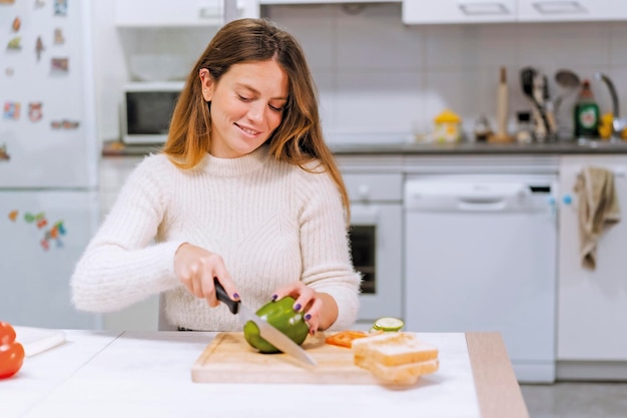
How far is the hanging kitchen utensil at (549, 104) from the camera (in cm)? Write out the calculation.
Edges: (547, 77), (550, 140)
Physical span ≈ 26.1 cm
Span in pixels = √((550 - 547)² + (140 - 77)²) = 63 px
Focal length ≈ 890 px
Depth = focal length × physical span / span in pixels = 890 × 26.1 / 63 = 368.7 cm
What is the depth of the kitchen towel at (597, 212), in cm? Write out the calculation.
Edges: (584, 167), (595, 268)
Physical span ≈ 36.7 cm
Span in pixels = √((595 - 584)² + (268 - 167)²) = 102 px
Depth = focal length × physical span / span in pixels = 890 × 36.7 / 102 = 320.2 cm
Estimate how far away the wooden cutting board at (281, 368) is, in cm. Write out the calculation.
Edges: (191, 371), (369, 373)
Physical span ≈ 24.4 cm
Span in pixels = √((369 - 191)² + (373 - 371)²) = 178 px
Depth = focal length × physical span / span in pixels = 890 × 24.4 / 178 = 122.0 cm
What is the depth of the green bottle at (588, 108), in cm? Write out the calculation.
Edges: (586, 79), (586, 137)
Physical span ≈ 24.0 cm
Span in pixels = 137 - 79 = 58 px
Depth = focal length × physical span / span in pixels = 890 × 24.0 / 58 = 368.3 cm
